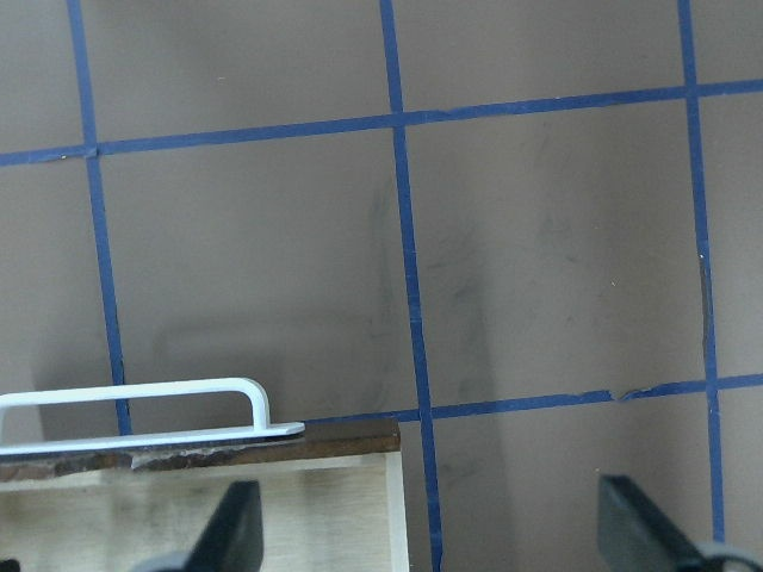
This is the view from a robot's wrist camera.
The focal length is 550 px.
Q: Would the tool's pointing direction hit within 2 inches of the handle @ [260, 428]?
A: no
Q: Does the TCP fall short of the handle @ [260, 428] after 3 inches along its heading?
A: yes
